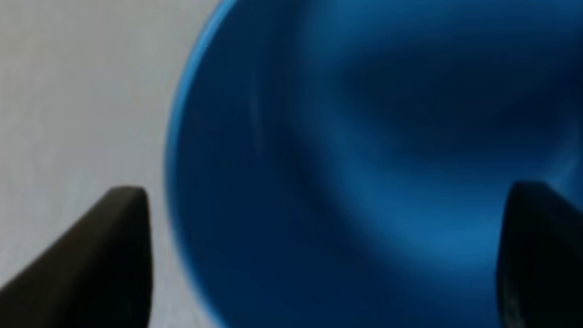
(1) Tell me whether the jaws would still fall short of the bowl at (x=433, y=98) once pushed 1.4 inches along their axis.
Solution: yes
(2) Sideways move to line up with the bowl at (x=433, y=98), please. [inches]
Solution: 1.2 inches to the right
